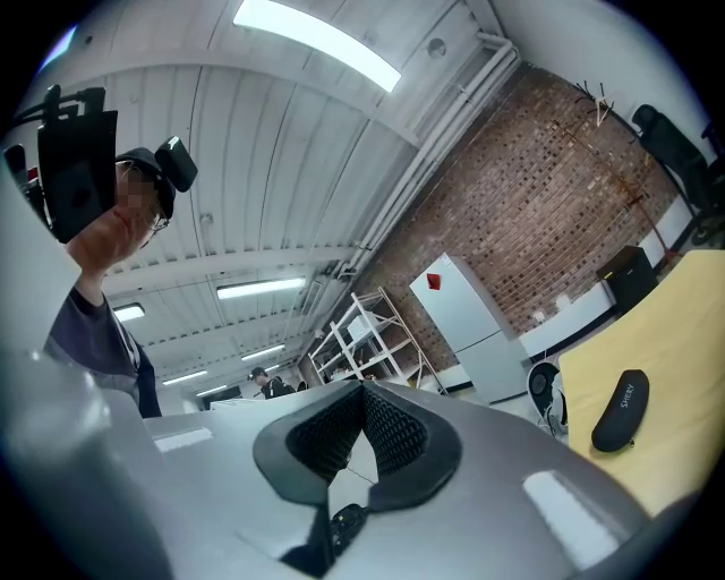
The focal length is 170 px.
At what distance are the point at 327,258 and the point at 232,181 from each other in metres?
1.570

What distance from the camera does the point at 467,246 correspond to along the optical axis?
1.743m

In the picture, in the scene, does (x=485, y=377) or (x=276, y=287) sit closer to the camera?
(x=485, y=377)

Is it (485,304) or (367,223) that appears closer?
(485,304)

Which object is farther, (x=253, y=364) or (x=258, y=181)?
(x=253, y=364)

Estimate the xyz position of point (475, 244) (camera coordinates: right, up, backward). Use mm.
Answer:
(1258, 562, -1674)

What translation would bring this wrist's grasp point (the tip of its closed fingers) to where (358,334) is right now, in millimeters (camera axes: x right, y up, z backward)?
(-65, -563, -2416)

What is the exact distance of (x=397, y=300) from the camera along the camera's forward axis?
264.2cm

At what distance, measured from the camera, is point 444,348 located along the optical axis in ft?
7.118

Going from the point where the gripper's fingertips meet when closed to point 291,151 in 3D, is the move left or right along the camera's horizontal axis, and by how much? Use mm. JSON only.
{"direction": "left", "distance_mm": 630}

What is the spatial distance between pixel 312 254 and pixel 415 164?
5.553ft

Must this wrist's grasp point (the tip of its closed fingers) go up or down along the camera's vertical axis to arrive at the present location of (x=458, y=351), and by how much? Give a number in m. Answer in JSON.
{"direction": "down", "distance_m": 0.508}

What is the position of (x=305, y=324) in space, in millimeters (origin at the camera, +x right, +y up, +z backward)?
(-1520, -803, -4291)

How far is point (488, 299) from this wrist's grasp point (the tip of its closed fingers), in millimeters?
1828

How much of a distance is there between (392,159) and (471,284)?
5.621 feet

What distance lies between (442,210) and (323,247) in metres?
1.699

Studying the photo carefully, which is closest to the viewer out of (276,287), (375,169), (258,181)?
(258,181)

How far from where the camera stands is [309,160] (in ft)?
4.407

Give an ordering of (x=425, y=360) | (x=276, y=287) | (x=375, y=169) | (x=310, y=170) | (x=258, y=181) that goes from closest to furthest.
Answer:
(x=258, y=181) → (x=310, y=170) → (x=375, y=169) → (x=276, y=287) → (x=425, y=360)

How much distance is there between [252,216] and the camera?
1.499 metres

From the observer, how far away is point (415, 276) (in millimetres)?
2331

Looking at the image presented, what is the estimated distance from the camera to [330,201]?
5.883 feet

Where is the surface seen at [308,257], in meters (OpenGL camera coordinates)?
(-0.749, 0.498, -2.245)

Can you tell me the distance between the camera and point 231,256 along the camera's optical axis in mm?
1621

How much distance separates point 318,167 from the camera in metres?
1.451

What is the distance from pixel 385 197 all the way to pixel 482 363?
2352mm

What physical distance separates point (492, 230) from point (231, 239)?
9.263 feet
